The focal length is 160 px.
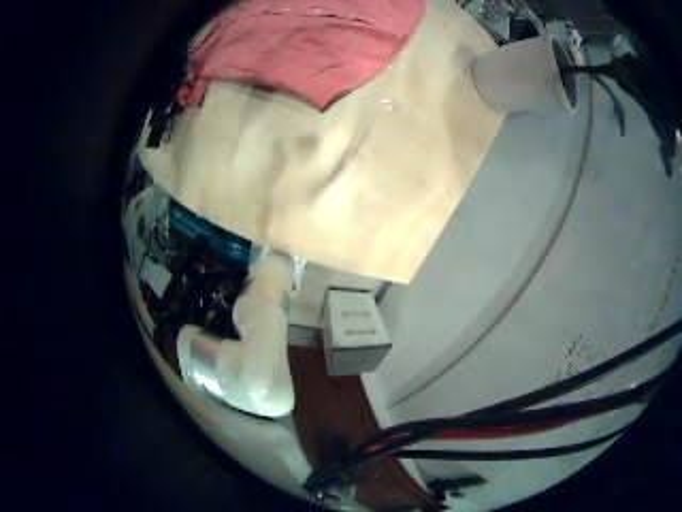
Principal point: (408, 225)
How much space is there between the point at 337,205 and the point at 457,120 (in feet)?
1.050

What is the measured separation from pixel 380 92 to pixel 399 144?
10.5cm

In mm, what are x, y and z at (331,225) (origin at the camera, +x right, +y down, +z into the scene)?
(-154, -1, 297)

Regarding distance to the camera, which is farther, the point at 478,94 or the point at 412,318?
the point at 412,318

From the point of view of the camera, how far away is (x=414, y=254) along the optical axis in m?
0.419

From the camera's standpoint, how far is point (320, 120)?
21.6 cm

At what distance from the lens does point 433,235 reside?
422 millimetres

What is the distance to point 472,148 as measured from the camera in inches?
14.30

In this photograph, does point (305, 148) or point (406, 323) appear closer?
point (305, 148)

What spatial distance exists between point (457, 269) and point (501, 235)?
30.2 cm

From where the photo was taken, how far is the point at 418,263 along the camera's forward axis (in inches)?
17.33

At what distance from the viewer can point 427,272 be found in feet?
3.278

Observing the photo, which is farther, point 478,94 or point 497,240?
point 497,240

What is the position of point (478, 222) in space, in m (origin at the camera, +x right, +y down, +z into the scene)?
(0.377, -0.014, 0.830)

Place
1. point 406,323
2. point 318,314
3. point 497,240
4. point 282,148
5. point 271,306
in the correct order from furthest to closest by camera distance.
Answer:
point 318,314, point 406,323, point 497,240, point 282,148, point 271,306

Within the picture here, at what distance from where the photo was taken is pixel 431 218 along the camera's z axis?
39.5 centimetres

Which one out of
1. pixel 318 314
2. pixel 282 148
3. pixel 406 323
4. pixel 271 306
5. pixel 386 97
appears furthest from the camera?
pixel 318 314

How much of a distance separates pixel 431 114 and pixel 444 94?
59mm

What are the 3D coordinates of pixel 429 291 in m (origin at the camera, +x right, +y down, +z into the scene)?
(0.125, 0.407, 0.944)

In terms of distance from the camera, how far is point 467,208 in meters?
0.906

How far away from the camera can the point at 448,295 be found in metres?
0.837

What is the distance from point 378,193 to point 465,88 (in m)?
0.324

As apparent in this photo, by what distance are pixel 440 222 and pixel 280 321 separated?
1.287 ft
